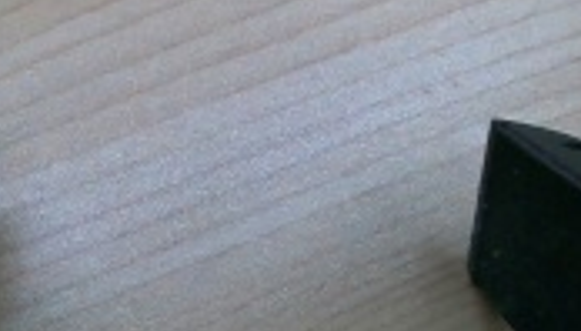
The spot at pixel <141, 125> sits 4.6 in from the camera.
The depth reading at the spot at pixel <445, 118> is 5.0 in.
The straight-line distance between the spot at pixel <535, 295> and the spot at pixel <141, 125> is 2.4 in.
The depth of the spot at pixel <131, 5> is 5.0 in.
